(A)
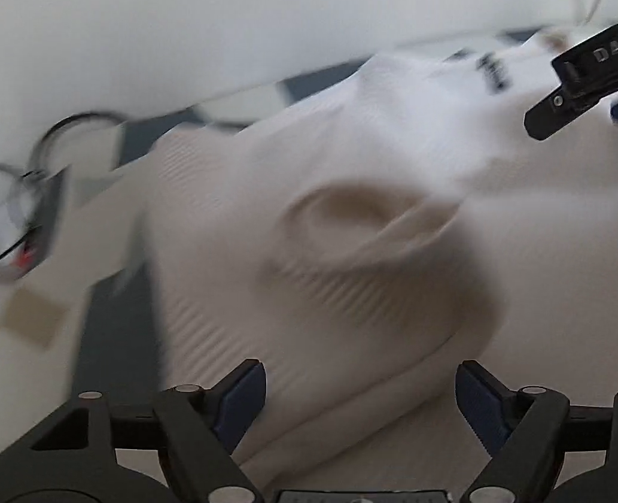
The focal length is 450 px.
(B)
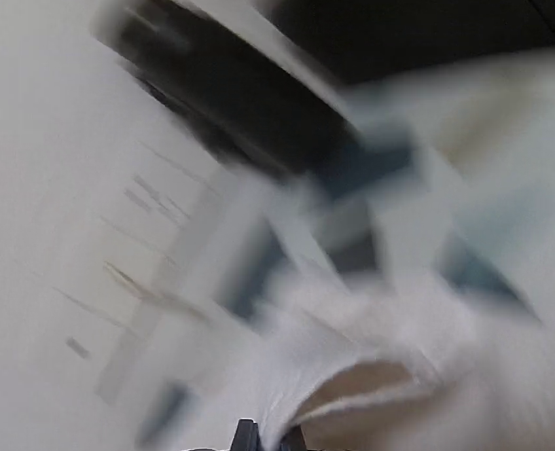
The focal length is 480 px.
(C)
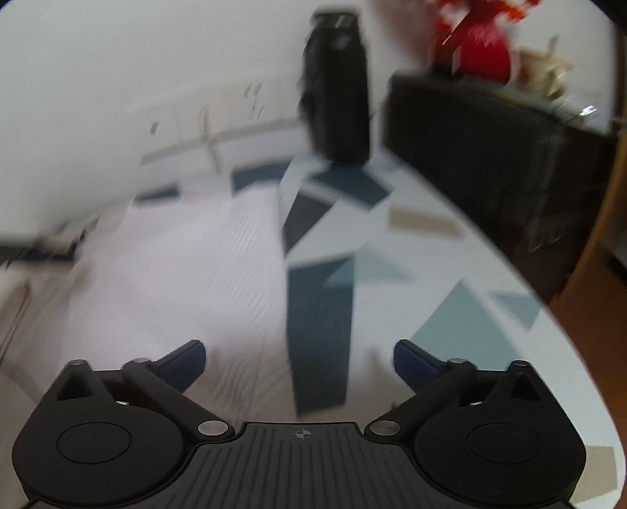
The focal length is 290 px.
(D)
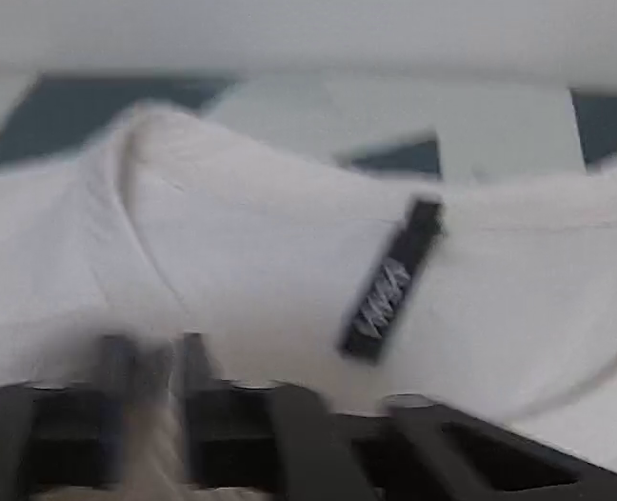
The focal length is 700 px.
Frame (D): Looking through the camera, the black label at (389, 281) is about 23.6 centimeters away.
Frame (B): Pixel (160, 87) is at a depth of 43.6 centimeters.
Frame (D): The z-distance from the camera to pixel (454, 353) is 21.7 centimeters.
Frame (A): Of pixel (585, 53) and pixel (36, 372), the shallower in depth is pixel (585, 53).
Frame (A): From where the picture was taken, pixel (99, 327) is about 26.3 centimeters away.
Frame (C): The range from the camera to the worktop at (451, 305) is 22.6 centimeters.
